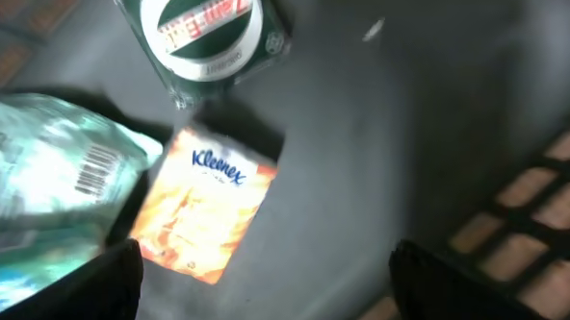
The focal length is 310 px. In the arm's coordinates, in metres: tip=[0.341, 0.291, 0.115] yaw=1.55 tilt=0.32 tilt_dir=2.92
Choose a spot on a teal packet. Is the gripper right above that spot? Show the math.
Teal packet: at (45, 180)
Where the gripper would land: (254, 197)
Gap right in the image ≈ -0.099 m
Gap up in the image ≈ 0.010 m
Image right, in the arm's axes = (cos(yaw), sin(yaw)) = (cos(1.55), sin(1.55)) = (0.021, 1.000)
Image up, in the arm's axes = (-sin(yaw), cos(yaw)) = (-1.000, 0.021)
Move = gap right × image right + gap up × image up = -0.099 × (0.021, 1.000) + 0.010 × (-1.000, 0.021) = (-0.012, -0.099) m
Target = tip + move = (0.341, 0.291) + (-0.012, -0.099) = (0.329, 0.192) m
Distance to move = √((-0.012)² + (-0.099)²) = 0.100 m
Lined up (within 0.02 m)? 0.100 ≥ 0.02, so no
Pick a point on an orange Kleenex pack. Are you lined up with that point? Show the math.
Orange Kleenex pack: at (205, 205)
Where the gripper would land: (254, 197)
Gap right in the image ≈ -0.024 m
Gap up in the image ≈ -0.004 m
Image right, in the arm's axes = (cos(yaw), sin(yaw)) = (cos(1.55), sin(1.55)) = (0.021, 1.000)
Image up, in the arm's axes = (-sin(yaw), cos(yaw)) = (-1.000, 0.021)
Move = gap right × image right + gap up × image up = -0.024 × (0.021, 1.000) + (-0.004) × (-1.000, 0.021) = (0.003, -0.024) m
Target = tip + move = (0.341, 0.291) + (0.003, -0.024) = (0.344, 0.267) m
Distance to move = √(0.003² + (-0.024)²) = 0.024 m
Lined up (within 0.02 m)? 0.024 ≥ 0.02, so no
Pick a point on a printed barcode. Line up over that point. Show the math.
Printed barcode: at (96, 169)
Where the gripper would land: (254, 197)
Gap right in the image ≈ -0.077 m
Gap up in the image ≈ 0.013 m
Image right, in the arm's axes = (cos(yaw), sin(yaw)) = (cos(1.55), sin(1.55)) = (0.021, 1.000)
Image up, in the arm's axes = (-sin(yaw), cos(yaw)) = (-1.000, 0.021)
Move = gap right × image right + gap up × image up = -0.077 × (0.021, 1.000) + 0.013 × (-1.000, 0.021) = (-0.015, -0.077) m
Target = tip + move = (0.341, 0.291) + (-0.015, -0.077) = (0.326, 0.214) m
Distance to move = √((-0.015)² + (-0.077)²) = 0.078 m
Lined up before the move (within 0.02 m)? 0.078 ≥ 0.02, so no
